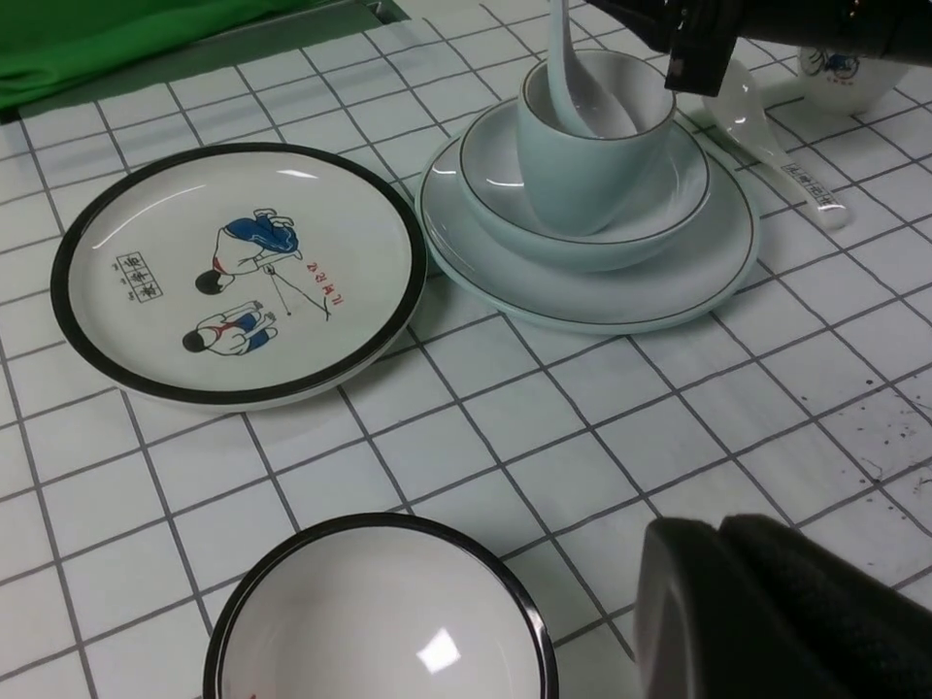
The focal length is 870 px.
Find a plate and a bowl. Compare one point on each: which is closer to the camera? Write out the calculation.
Plate: pixel (237, 280), depth ≈ 46.2 cm
Bowl: pixel (380, 613), depth ≈ 32.7 cm
Depths: 32.7 < 46.2
Answer: bowl
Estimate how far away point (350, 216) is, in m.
0.48
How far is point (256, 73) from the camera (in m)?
0.59
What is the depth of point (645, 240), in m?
0.41
